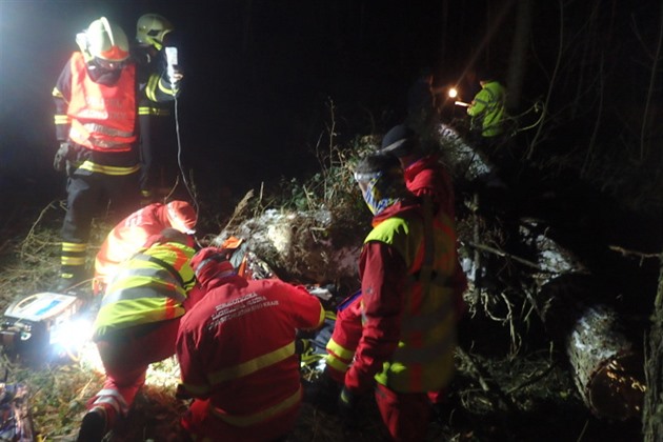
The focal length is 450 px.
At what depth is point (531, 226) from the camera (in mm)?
4469

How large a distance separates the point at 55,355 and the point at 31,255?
6.62ft

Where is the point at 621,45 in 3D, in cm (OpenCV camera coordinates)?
(571, -345, 877)

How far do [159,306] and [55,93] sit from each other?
3.01 metres

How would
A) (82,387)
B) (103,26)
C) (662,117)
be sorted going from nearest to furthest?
(82,387), (103,26), (662,117)

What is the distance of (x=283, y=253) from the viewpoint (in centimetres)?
470

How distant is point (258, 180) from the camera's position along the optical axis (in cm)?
744

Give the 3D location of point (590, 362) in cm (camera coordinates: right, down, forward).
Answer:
(183, 100, 315)

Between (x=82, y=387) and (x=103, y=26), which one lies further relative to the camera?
(x=103, y=26)

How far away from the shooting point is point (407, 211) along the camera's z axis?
2.33m

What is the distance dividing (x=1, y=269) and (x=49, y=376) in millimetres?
2078

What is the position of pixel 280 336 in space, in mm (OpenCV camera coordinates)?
(-283, 638, 2469)

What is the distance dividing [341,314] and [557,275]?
7.19ft

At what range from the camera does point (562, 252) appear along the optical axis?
156 inches

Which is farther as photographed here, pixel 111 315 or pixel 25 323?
pixel 25 323

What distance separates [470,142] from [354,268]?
8.08 ft

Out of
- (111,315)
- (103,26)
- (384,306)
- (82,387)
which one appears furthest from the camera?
(103,26)

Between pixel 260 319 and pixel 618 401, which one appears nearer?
pixel 260 319

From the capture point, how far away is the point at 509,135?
5.87 meters

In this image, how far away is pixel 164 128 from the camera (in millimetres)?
5680

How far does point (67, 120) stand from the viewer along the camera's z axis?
4.49 m

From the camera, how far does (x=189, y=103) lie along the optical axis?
24.4ft

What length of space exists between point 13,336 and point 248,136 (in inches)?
207
